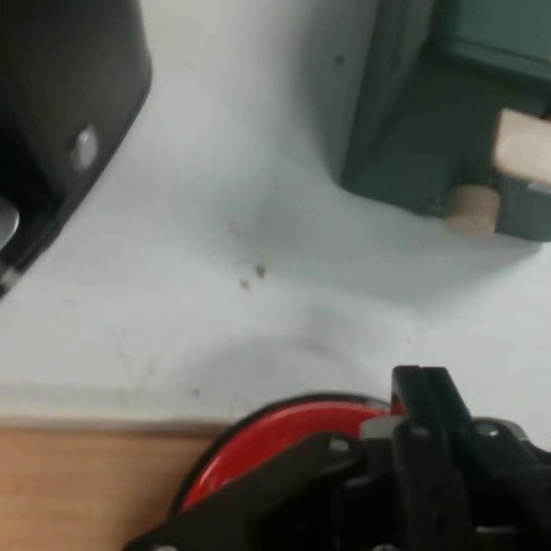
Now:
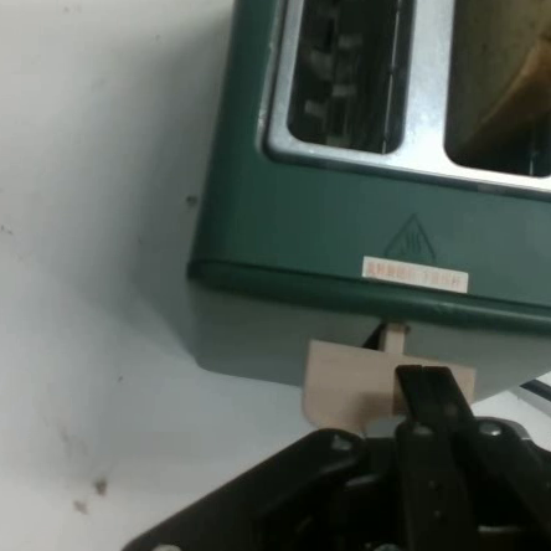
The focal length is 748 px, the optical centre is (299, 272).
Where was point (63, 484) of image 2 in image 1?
[232, 266]
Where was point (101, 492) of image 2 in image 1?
[261, 275]
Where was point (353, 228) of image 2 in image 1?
[546, 27]
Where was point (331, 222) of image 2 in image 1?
[532, 21]
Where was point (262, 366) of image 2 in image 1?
[407, 181]
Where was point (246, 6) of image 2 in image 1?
out of view
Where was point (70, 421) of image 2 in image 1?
[237, 219]
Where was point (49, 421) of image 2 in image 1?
[221, 217]
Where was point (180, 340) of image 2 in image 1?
[325, 169]
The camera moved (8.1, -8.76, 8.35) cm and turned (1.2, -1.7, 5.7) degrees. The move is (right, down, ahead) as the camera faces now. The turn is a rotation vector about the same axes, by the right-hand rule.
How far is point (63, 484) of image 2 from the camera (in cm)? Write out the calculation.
Same point in image 1: (232, 266)
Lens distortion: small
Corrected for the turn = (232, 266) rotated by (-1.2, 1.7, -5.7) degrees = (255, 287)
Disparity in y = 287 − 484 = -197 px
Pixels from centre = 287 − 272 = 15 px
Depth = (focal length × move down − pixels from centre × move ahead) ÷ disparity = (748 × (-8.76) − 15 × 8.35) ÷ (-197) = (-6552.48 − 125.25) ÷ (-197) = -6677.73 ÷ (-197) = 33.9 cm
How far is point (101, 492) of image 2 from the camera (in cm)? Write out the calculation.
Same point in image 1: (261, 275)
Lens distortion: small
Corrected for the turn = (261, 275) rotated by (-1.2, 1.7, -5.7) degrees = (284, 293)
Disparity in y = 293 − 492 = -199 px
Pixels from centre = 293 − 272 = 21 px
Depth = (focal length × move down − pixels from centre × move ahead) ÷ disparity = (748 × (-8.76) − 21 × 8.35) ÷ (-199) = (-6552.48 − 175.35) ÷ (-199) = -6727.83 ÷ (-199) = 33.8 cm
